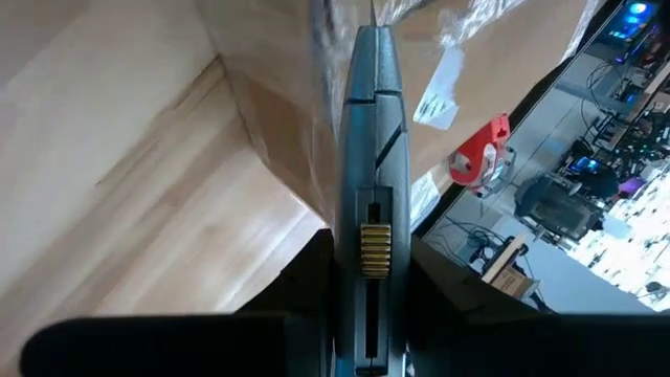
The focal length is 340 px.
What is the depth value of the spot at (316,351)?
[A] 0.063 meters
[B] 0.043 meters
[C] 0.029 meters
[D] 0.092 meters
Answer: A
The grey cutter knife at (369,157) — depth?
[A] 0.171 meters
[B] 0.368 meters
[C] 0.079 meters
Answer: C
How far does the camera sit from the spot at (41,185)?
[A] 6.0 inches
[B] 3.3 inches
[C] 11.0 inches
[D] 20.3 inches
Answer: A
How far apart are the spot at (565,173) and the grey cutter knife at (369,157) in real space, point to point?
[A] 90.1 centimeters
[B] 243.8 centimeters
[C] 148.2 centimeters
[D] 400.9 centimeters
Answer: D
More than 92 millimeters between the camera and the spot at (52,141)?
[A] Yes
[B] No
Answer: A
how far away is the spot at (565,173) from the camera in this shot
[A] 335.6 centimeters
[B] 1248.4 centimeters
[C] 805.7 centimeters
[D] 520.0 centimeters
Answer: A
